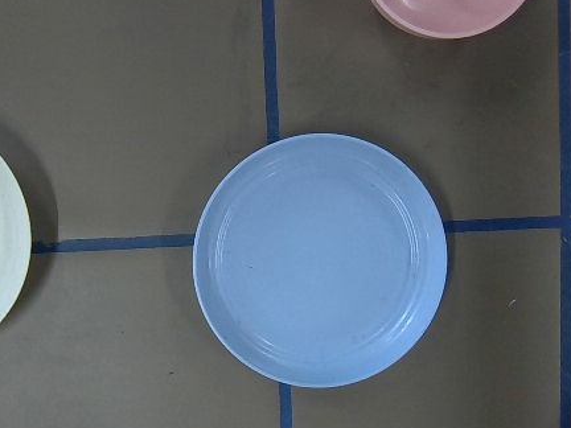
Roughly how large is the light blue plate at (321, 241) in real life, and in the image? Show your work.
Actual span ≈ 20.1 cm
Opposite edges: (193, 260), (446, 260)
Span in the image = 446 − 193 = 253 px
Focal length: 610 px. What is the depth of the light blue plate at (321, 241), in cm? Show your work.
Depth = focal length × actual span ÷ span in the image = 610 × 20.1 ÷ 253 = 48.5 cm
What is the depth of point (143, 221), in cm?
49.9
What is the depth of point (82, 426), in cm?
51.2
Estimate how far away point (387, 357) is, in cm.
50.0
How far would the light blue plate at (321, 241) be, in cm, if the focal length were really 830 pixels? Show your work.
Depth = focal length × actual span ÷ span in the image = 830 × 20.1 ÷ 253 = 65.9 cm
